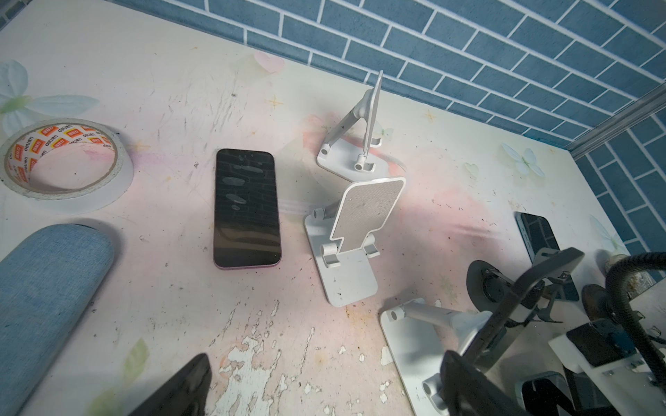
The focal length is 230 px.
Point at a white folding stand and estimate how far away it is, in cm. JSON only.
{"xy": [341, 226], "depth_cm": 23.0}
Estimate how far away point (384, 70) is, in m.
0.49
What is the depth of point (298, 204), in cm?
31.0
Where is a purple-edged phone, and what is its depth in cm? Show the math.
Location: (246, 237)
Endpoints: (247, 150), (247, 267)
Size in the image = 267 - 150 = 117 px
Real size ≈ 14.6 cm
Distance from the camera = focal length · real size / size in the image = 230 · 14.6 / 117 = 28.7 cm
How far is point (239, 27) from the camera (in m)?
0.42
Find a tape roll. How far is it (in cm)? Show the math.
Location: (49, 135)
Endpoints: (66, 118), (66, 213)
Size in the image = 213 - 118 = 95 px
Real size ≈ 9.7 cm
Distance from the camera = focal length · real size / size in the image = 230 · 9.7 / 95 = 23.5 cm
